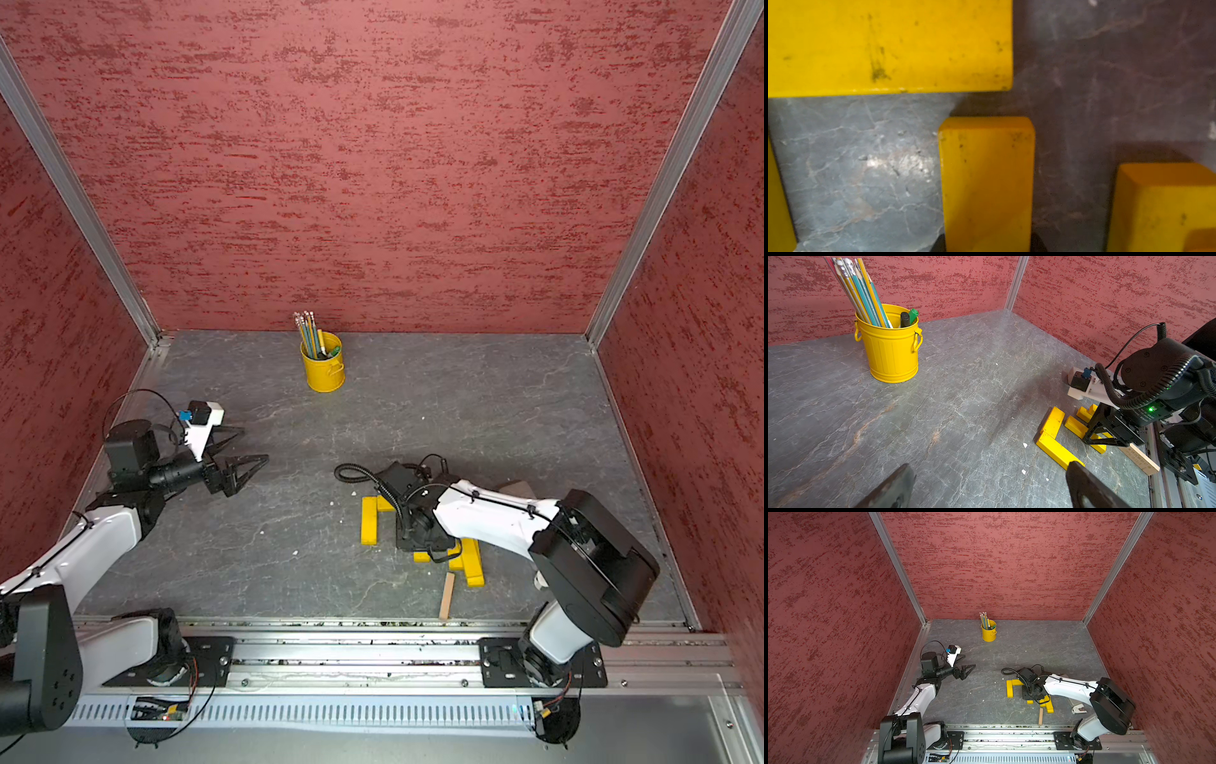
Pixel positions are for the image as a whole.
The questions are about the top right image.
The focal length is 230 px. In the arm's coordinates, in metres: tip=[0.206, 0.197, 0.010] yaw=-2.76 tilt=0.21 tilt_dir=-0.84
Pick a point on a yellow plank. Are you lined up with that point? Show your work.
Yellow plank: at (986, 173)
Where the gripper would land: (987, 249)
Offset right in the picture ~ 0.000 m
Offset up in the picture ~ 0.038 m
Picture right, in the arm's axes = (cos(yaw), sin(yaw)) = (cos(-2.76), sin(-2.76)) = (-0.928, -0.372)
Picture up, in the arm's axes = (-sin(yaw), cos(yaw)) = (0.372, -0.928)
Move = offset right * picture right + offset up * picture up = 0.000 * (-0.928, -0.372) + 0.038 * (0.372, -0.928) = (0.014, -0.035) m
Goal = tip + move = (0.206, 0.197) + (0.014, -0.035) = (0.220, 0.162) m
Distance to move = sqrt(0.014**2 + (-0.035)**2) = 0.038 m
Lined up (within 0.02 m)? 0.038 >= 0.02, so no
